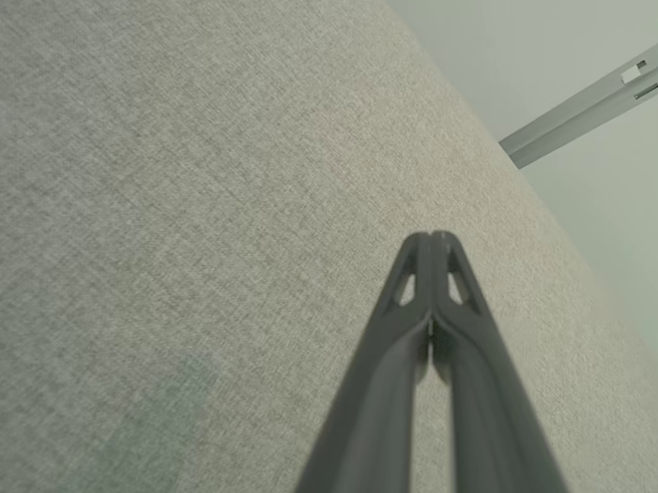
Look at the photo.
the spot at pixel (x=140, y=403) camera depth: 14 cm
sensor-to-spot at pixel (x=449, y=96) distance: 36 cm
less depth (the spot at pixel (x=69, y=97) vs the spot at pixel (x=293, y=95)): the spot at pixel (x=69, y=97)
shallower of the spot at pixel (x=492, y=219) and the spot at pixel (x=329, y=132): the spot at pixel (x=329, y=132)
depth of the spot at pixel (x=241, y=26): 22 cm
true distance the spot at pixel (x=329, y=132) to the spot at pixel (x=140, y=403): 14 cm
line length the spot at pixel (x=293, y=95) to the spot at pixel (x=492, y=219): 17 cm
